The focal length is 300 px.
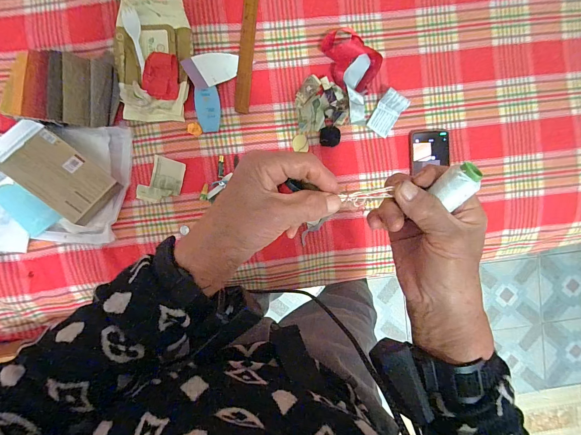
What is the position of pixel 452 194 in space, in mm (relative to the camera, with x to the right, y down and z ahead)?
(134, -19, 246)

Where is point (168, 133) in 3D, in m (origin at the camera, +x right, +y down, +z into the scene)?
(-0.234, -0.161, 0.567)

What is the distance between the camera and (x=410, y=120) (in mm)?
595

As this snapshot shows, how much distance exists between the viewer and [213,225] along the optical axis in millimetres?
227

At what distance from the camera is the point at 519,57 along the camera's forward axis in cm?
60.0

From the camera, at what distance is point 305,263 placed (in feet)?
2.022

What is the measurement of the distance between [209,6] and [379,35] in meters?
0.332

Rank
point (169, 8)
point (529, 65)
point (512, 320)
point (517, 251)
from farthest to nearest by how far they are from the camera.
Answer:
point (512, 320), point (517, 251), point (529, 65), point (169, 8)

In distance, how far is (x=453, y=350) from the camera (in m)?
0.254

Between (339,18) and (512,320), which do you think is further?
(512,320)

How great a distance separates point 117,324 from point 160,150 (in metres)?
0.419

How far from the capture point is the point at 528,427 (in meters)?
1.390

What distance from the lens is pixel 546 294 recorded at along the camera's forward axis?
4.373ft

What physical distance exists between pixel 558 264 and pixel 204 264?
65.83 inches

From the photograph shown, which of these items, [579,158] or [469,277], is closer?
[469,277]

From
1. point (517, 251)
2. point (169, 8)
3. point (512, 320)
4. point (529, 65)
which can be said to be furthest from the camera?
point (512, 320)

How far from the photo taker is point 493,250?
25.35 inches

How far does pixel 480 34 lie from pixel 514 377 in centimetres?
147.2

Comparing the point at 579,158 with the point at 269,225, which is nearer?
the point at 269,225

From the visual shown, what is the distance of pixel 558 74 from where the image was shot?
23.66 inches

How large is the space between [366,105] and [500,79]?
277mm

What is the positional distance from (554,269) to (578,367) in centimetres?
51.6

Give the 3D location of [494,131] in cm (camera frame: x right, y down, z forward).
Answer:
(41.4, -17.4, 60.2)
